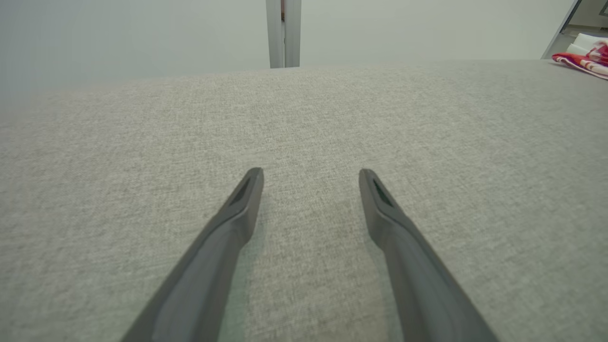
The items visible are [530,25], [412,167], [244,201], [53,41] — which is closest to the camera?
[244,201]

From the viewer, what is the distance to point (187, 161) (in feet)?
0.421

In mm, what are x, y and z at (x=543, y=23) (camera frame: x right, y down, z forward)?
(818, -479, 736)

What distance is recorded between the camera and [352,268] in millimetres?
87

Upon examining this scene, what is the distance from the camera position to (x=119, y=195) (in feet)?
0.358

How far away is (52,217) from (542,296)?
0.675 ft

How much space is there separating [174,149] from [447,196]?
0.496 ft

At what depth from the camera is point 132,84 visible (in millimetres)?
212

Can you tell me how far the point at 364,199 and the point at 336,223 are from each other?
17 mm

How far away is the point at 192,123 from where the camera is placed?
0.157 metres

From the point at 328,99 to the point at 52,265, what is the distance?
18.4cm

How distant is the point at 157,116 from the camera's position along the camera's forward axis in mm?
164

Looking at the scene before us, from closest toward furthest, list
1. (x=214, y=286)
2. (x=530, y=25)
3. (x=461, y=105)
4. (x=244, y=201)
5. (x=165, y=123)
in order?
(x=214, y=286) → (x=244, y=201) → (x=165, y=123) → (x=461, y=105) → (x=530, y=25)

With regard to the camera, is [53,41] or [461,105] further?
[53,41]

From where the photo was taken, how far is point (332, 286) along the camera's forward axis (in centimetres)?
8.2

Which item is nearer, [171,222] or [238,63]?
[171,222]

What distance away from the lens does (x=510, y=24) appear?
2.304 ft

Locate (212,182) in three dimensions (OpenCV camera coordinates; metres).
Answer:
(-0.046, 0.010, 0.117)

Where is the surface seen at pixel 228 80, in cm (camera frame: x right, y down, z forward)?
(-7.3, -8.0, 22.3)

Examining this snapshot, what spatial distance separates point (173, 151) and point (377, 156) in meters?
0.119

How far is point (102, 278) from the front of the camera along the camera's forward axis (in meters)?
0.081

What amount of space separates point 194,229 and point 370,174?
78 millimetres

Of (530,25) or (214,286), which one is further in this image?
(530,25)
